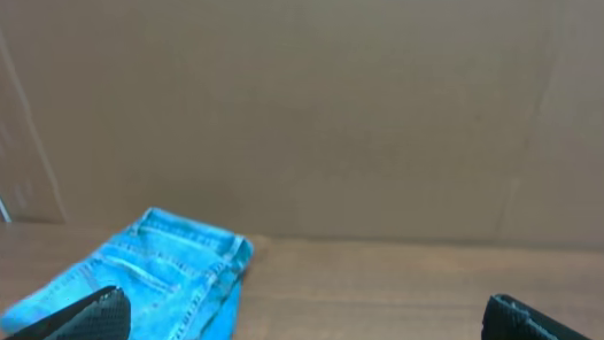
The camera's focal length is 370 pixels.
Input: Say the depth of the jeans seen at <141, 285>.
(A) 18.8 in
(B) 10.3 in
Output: (A)
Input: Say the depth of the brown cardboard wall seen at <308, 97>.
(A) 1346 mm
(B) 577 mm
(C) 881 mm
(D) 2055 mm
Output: (B)
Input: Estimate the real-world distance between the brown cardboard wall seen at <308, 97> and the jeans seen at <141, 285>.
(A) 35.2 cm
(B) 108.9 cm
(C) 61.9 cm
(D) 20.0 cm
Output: (A)
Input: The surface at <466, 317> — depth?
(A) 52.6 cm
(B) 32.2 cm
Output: (A)
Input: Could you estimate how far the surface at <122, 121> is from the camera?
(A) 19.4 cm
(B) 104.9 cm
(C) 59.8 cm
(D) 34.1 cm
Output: (C)
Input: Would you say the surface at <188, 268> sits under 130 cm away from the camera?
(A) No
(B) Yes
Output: (B)
